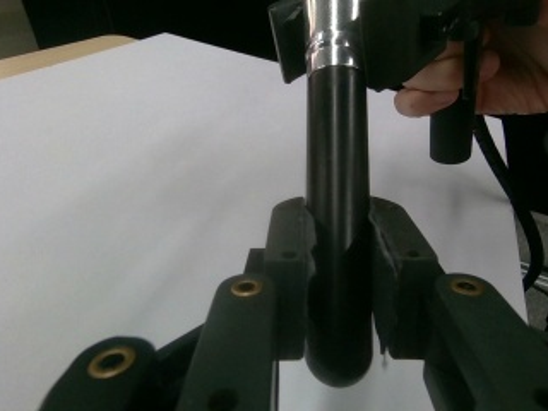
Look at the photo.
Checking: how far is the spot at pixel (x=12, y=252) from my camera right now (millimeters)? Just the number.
218
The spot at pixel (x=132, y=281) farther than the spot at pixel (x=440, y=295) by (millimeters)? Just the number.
146
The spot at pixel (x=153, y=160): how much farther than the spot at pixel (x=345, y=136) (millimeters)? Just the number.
218
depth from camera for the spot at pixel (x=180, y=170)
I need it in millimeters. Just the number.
296
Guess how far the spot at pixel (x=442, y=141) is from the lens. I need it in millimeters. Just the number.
236
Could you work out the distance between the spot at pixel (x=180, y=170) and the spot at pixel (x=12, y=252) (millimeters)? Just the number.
120
